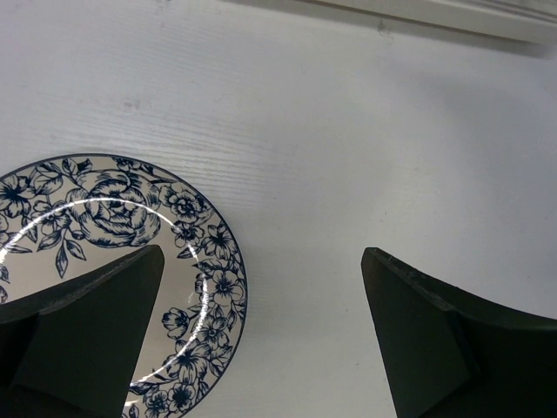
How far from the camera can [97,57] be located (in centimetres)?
25.4

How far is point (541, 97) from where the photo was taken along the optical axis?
0.362 meters

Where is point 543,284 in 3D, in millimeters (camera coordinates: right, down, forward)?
(297, 77, 372)

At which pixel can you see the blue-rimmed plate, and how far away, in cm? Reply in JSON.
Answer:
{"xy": [114, 210], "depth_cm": 25.5}

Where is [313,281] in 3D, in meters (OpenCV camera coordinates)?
(0.035, 0.060, 0.305)

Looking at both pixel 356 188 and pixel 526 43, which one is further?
pixel 526 43

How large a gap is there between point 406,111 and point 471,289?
194 mm

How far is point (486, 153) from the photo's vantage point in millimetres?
347

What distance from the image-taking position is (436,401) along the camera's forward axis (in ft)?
0.287

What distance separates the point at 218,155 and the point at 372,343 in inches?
8.77

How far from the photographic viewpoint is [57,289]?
90 mm

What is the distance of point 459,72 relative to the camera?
0.335m

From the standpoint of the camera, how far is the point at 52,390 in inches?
2.88

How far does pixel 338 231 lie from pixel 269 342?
11.6 cm

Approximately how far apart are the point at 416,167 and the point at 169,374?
0.938 feet

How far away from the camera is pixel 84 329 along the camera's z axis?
8.5 centimetres

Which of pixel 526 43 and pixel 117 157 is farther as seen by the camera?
pixel 526 43

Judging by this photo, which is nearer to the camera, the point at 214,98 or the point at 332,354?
the point at 214,98
